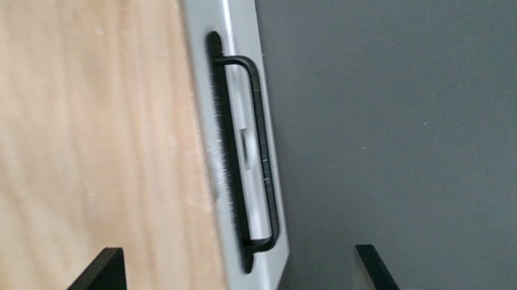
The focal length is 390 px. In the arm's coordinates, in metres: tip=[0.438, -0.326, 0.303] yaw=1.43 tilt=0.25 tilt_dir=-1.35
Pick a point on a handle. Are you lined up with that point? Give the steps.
Handle: at (264, 152)
Spot straight below the gripper: (317, 130)
Error right in the picture ~ -0.025 m
Error up in the picture ~ 0.014 m, after correcting for the viewing angle (in raw pixels, the point is below the landing spot)
Picture right, in the arm's axes = (cos(yaw), sin(yaw)) = (cos(1.43), sin(1.43)) = (0.140, 0.990)
Picture up, in the arm's axes = (-sin(yaw), cos(yaw)) = (-0.990, 0.140)
Move = error right * picture right + error up * picture up = -0.025 * (0.140, 0.990) + 0.014 * (-0.990, 0.140) = (-0.017, -0.023) m
Goal = tip + move = (0.438, -0.326) + (-0.017, -0.023) = (0.421, -0.349) m
Length of the move = sqrt((-0.017)**2 + (-0.023)**2) = 0.029 m
Lined up (within 0.02 m)? 0.029 >= 0.02, so no
